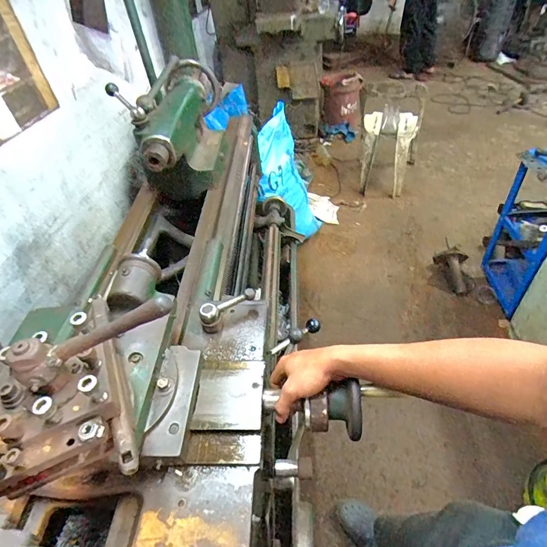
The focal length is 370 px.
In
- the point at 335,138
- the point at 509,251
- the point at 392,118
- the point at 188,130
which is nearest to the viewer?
the point at 188,130

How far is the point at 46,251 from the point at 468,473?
1.91 meters

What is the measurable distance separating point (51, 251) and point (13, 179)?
363mm

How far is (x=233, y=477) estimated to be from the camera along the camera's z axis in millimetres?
486

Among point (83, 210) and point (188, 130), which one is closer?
point (188, 130)

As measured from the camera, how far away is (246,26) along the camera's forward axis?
2.15m

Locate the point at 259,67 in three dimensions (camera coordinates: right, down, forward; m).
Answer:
(-0.095, -1.353, 2.418)

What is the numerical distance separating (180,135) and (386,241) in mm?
1249

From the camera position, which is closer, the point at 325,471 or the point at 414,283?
the point at 325,471

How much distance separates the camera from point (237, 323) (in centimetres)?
66.3

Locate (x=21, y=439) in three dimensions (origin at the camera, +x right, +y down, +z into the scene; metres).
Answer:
(-0.254, 0.167, 0.370)

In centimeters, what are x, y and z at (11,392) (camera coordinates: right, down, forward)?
(-27.8, 12.6, 39.0)

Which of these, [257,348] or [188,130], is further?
[188,130]

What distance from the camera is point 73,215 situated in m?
1.80

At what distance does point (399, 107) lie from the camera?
79.66 inches

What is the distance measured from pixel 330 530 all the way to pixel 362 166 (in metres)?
1.95

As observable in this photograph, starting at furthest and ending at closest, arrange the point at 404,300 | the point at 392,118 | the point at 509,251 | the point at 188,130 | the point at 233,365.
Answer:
the point at 392,118 → the point at 404,300 → the point at 509,251 → the point at 188,130 → the point at 233,365

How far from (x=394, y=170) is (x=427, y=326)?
3.328 ft

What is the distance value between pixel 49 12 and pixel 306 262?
5.055 ft

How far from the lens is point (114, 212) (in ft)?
6.79

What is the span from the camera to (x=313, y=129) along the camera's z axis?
2.64 m

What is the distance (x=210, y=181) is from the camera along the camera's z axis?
1026 mm

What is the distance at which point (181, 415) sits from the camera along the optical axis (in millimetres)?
511
